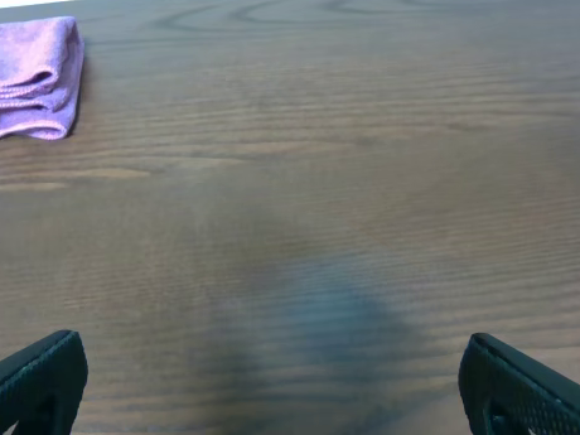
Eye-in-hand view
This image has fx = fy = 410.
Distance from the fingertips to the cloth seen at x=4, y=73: 0.36 metres.
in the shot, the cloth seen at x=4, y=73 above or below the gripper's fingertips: Above.
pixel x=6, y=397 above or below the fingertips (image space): Below.
